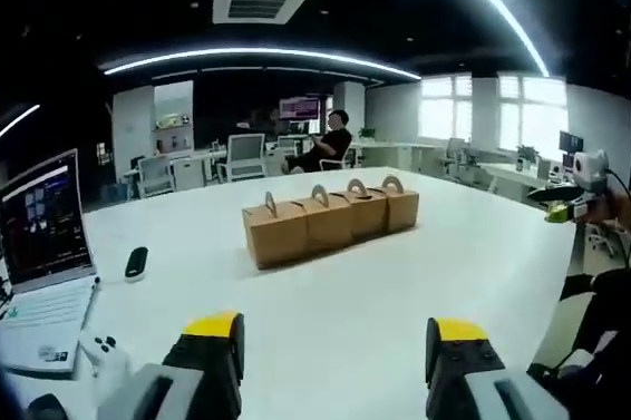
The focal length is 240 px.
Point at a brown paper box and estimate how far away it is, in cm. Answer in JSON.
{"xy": [275, 226], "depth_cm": 37.3}
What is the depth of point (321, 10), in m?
2.033
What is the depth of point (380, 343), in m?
0.234
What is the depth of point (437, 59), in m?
3.536
